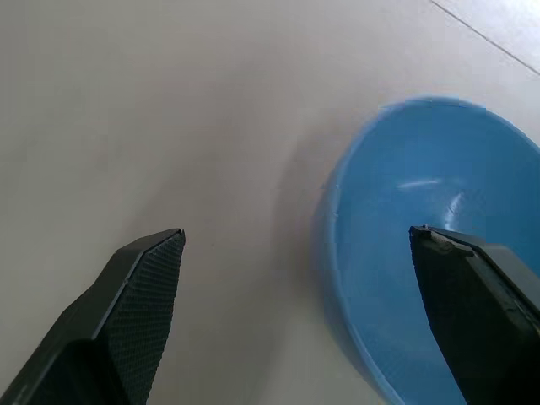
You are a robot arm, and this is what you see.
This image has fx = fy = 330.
Is pixel (462, 88) nearer the camera than pixel (260, 64), or is it the reverse?
That's pixel (260, 64).

i need the depth for pixel (486, 57)
That's 26.2 cm.

Pixel (467, 65) or pixel (463, 109): which one is farther away from the camera?
Pixel (467, 65), I'd say.

What depth does the camera see pixel (223, 34) at?
Estimated at 18.2 cm.

I need to know: is pixel (208, 182) over 10 cm from the camera?
Yes

